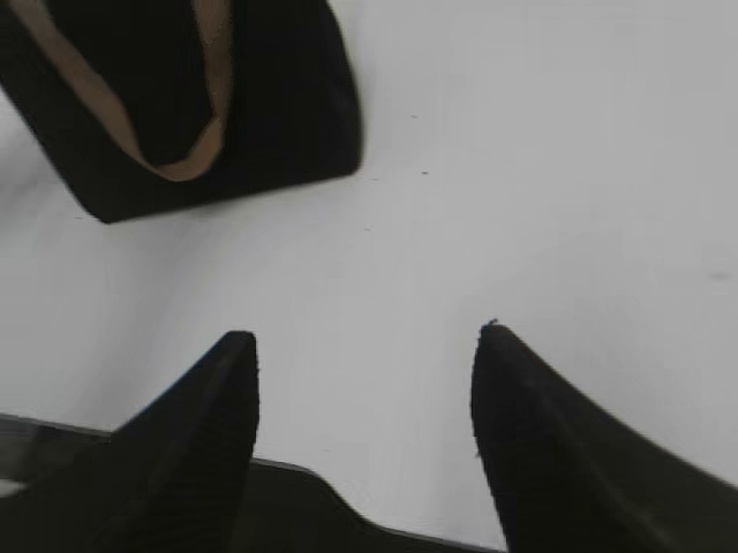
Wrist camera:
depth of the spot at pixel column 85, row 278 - 0.467 m
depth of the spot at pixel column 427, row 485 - 0.327 m
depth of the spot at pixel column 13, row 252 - 0.501 m
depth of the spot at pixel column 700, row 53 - 0.478 m
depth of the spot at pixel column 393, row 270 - 0.415 m
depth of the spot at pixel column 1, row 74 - 0.393 m
